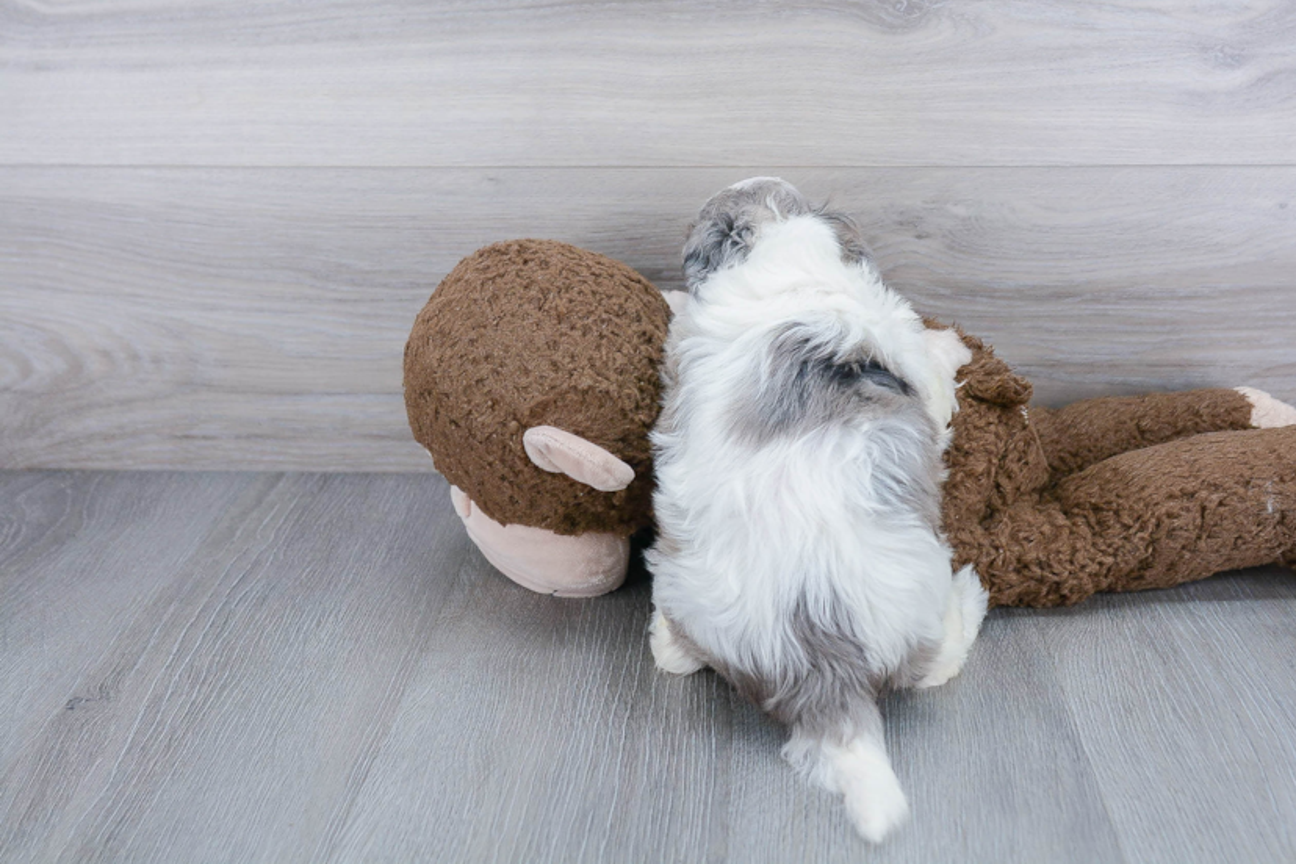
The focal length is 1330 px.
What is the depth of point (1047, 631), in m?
0.708
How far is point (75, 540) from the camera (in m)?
0.806
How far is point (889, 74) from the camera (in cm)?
76.5
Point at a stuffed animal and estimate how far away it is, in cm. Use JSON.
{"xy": [1008, 484], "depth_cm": 72.2}
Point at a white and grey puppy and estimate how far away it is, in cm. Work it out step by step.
Location: (806, 487)
Edge pixels: (764, 177), (863, 835)
Span in the image = √((863 − 764)² + (835 − 177)²) = 665 px
True span ≈ 31.1 cm
Depth = focal length × true span ÷ span in the image = 1330 × 31.1 ÷ 665 = 62.2 cm
